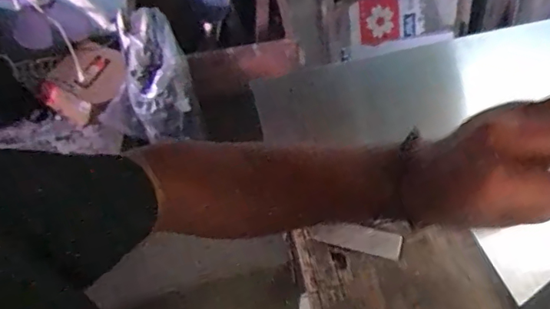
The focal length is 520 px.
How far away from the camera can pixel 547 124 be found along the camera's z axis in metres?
0.260

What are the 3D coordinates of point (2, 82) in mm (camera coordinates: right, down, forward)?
(-999, -264, 1900)

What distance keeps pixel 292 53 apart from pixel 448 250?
2.555 ft

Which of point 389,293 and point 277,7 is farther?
point 277,7

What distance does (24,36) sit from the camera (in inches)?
70.58

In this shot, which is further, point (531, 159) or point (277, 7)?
point (277, 7)

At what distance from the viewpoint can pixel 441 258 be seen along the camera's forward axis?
785 mm

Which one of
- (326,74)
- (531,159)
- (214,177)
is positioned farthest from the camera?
(326,74)

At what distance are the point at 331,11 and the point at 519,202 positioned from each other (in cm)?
152.4

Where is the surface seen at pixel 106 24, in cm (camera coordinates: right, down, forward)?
(-45.0, -34.7, 138.0)

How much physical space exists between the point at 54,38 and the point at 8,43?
0.707 ft

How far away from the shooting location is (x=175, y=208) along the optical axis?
1.381ft

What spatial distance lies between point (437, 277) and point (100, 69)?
1347 millimetres

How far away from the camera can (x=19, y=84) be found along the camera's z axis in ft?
6.245

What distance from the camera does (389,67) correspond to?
1002 millimetres

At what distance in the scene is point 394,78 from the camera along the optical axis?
1.012m

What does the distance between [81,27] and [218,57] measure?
0.364m

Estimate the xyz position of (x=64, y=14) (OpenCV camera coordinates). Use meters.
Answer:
(-0.533, -0.356, 1.314)

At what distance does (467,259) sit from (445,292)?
73 mm

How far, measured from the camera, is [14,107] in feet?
6.447

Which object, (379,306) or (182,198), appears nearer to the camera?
(182,198)

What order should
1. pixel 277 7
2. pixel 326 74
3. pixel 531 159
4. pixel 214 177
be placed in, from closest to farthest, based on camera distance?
1. pixel 531 159
2. pixel 214 177
3. pixel 326 74
4. pixel 277 7

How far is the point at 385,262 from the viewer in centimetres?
78.6
